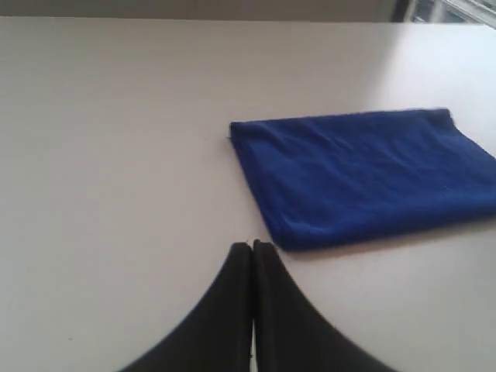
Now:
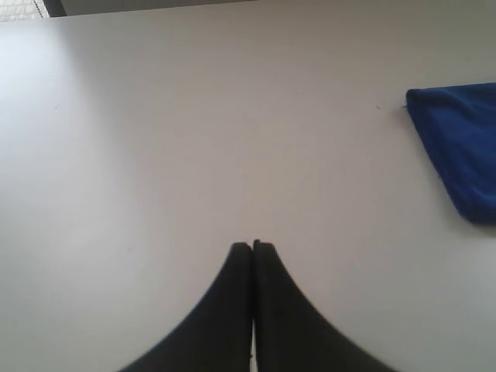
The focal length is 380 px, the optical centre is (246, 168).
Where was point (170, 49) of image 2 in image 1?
out of view
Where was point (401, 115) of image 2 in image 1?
[225, 146]
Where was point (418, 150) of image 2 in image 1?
[240, 181]
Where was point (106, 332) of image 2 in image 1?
out of view
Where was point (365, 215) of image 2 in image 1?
[188, 253]
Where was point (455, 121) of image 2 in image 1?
[270, 153]
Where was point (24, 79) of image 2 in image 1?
out of view
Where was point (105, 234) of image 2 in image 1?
out of view
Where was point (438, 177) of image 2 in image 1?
[256, 207]
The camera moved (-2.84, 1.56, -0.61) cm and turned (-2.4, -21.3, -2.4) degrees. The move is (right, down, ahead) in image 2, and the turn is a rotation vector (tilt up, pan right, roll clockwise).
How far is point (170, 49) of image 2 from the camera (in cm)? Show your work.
In image 1: out of view, so can't triangulate
Estimated depth ~ 53.3 cm
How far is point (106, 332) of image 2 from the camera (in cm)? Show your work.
In image 1: out of view, so can't triangulate
Estimated depth ~ 22.6 cm
